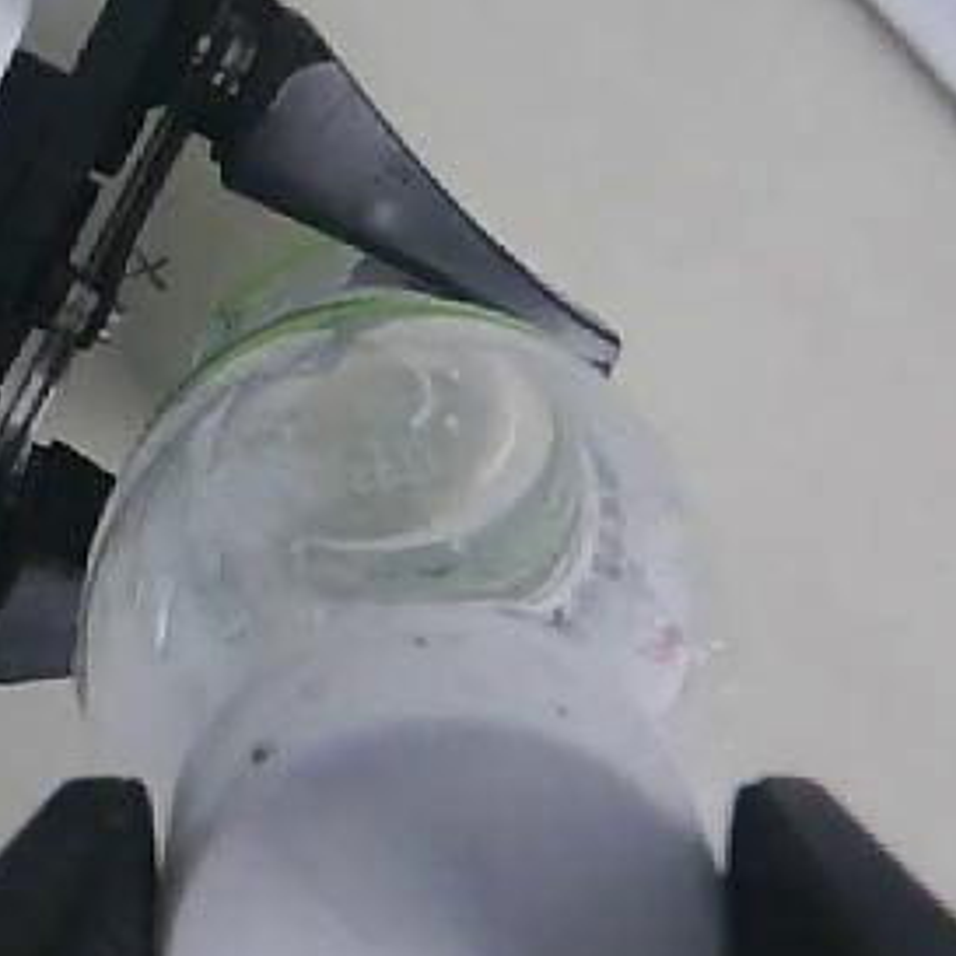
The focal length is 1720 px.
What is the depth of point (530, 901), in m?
0.097
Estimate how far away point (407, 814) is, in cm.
10.6
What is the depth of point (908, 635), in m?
0.361
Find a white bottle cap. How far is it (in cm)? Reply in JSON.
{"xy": [442, 873], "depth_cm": 10.4}
